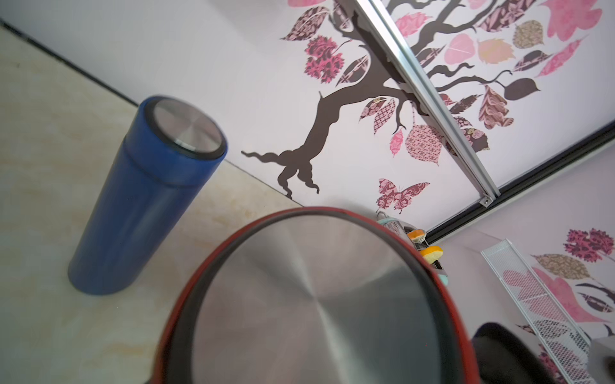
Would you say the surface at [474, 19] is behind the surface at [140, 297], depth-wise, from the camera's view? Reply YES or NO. YES.
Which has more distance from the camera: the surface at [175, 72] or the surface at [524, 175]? surface at [524, 175]
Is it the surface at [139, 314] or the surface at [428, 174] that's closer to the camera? surface at [139, 314]
